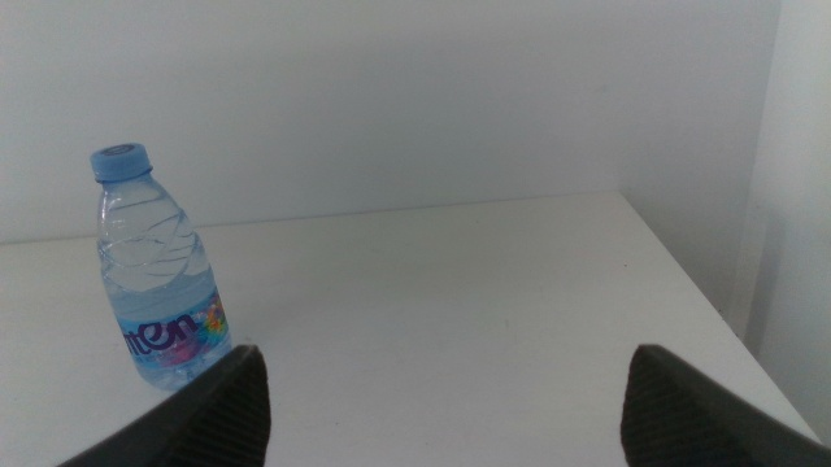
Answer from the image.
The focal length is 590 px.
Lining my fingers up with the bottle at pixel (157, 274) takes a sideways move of 17 centimeters left.
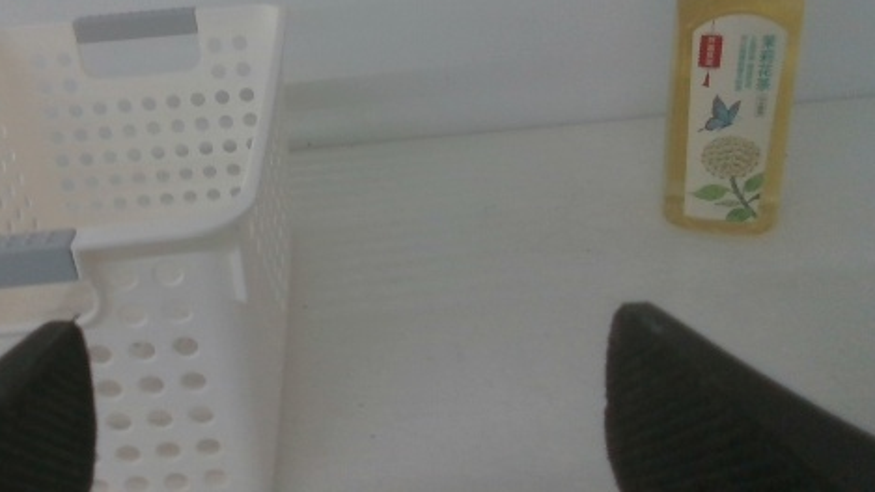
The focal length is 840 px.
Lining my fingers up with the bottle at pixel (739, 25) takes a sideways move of 20 centimeters right.
